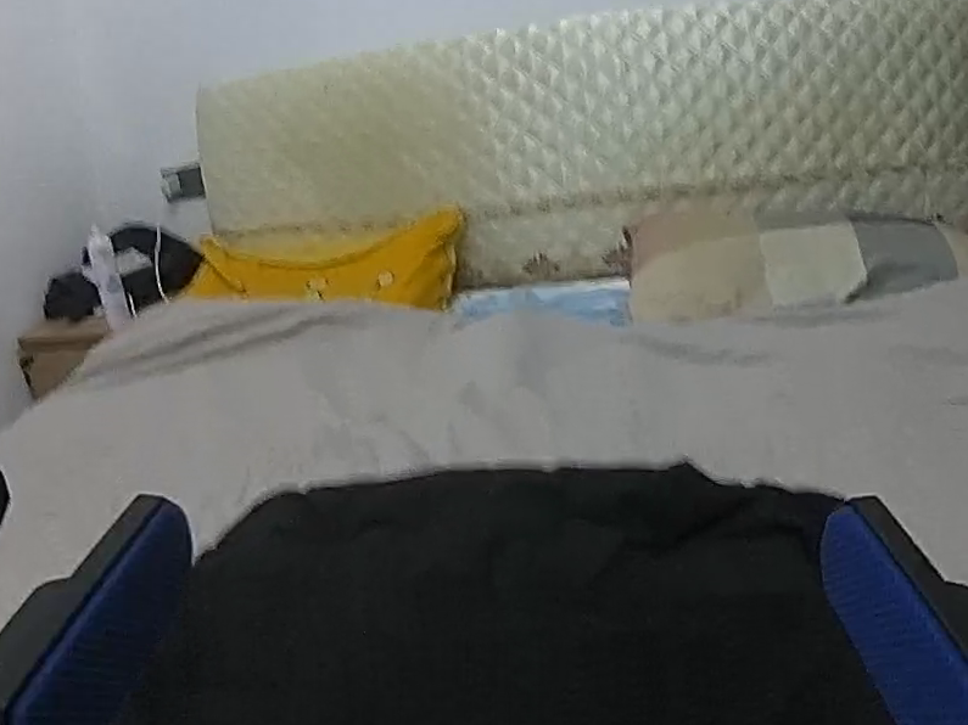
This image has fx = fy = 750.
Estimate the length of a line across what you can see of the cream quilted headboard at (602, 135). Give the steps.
Physical size: about 47.8 cm
Edges: (591, 17), (614, 256)
Apparent size = sqrt((614 - 591)^2 + (256 - 17)^2) = 240 px
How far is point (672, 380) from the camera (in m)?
0.95
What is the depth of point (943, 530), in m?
0.56
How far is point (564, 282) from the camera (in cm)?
152.4
